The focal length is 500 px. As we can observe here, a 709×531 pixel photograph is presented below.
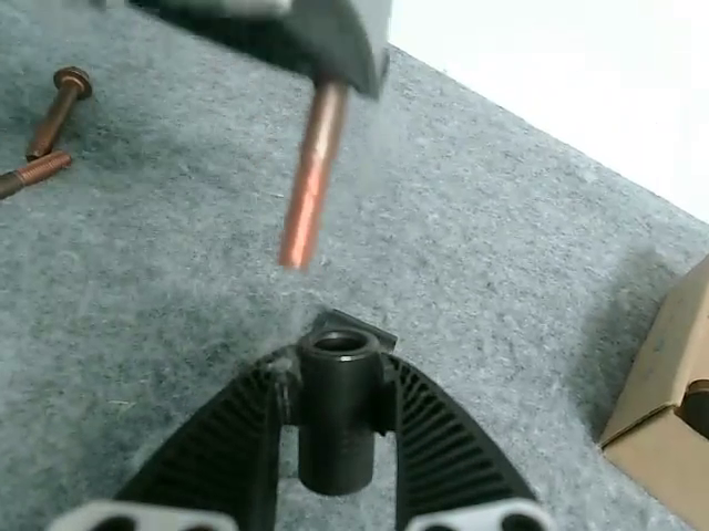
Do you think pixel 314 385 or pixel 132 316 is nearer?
pixel 314 385

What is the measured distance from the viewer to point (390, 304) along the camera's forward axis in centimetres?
26.6

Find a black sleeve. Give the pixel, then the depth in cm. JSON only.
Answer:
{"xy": [334, 416], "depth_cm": 11.1}

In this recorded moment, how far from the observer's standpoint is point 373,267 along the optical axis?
0.920 feet

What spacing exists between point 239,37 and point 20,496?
16.6cm

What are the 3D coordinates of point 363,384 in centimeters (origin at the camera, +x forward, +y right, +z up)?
(11.2, -0.1, -2.7)

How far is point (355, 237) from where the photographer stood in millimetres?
292

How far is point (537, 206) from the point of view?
0.363m

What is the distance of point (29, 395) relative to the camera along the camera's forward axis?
7.44 inches

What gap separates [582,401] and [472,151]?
0.208 meters

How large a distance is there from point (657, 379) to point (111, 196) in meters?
0.284

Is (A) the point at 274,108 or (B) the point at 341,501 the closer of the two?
(B) the point at 341,501

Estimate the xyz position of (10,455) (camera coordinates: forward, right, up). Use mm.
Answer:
(175, -126, -67)

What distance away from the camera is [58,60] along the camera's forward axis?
1.064ft

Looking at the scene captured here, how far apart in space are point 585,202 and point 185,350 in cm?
30.7

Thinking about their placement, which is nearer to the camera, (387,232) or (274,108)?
(387,232)

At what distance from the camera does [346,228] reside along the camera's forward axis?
294 mm

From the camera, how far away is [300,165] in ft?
0.430
